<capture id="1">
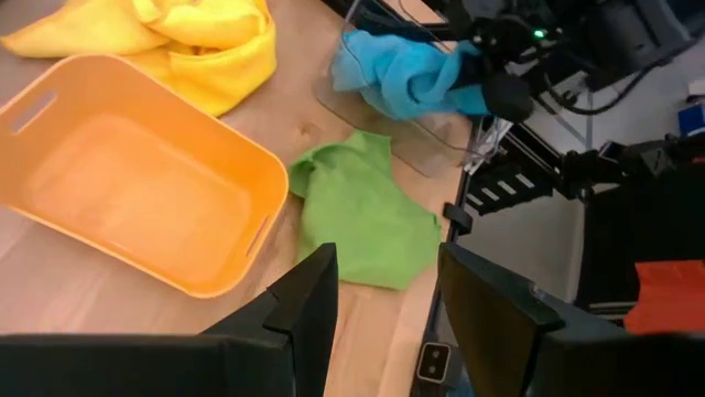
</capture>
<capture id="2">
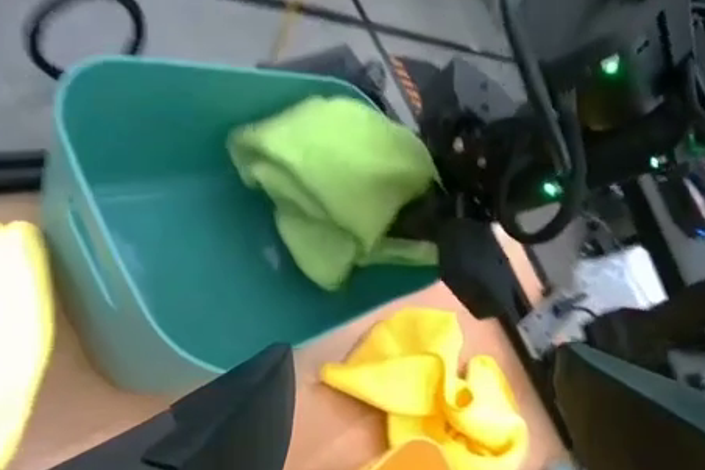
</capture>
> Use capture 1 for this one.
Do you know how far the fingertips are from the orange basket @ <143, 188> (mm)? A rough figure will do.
324 millimetres
